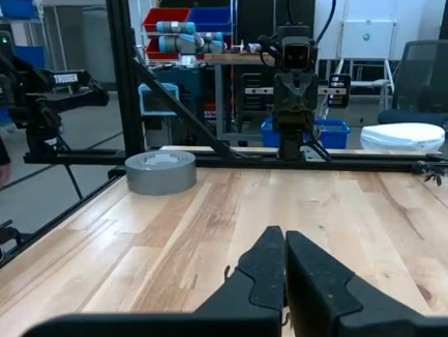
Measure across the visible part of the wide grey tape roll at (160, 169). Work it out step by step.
Actual size ~ 12.7 cm
Edge pixels: (127, 175), (195, 171)
Apparent size = sqrt((195 - 127)**2 + (175 - 171)**2) = 68 px
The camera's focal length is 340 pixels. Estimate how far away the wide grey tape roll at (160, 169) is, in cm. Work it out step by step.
Distance = focal length * actual size / apparent size = 340 * 12.7 / 68 = 63.5 cm
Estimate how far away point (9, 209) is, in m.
2.344
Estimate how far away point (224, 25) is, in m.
3.502
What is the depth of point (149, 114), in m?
2.604
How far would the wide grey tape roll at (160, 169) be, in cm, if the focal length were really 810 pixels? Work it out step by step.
Distance = focal length * actual size / apparent size = 810 * 12.7 / 68 = 151.3 cm
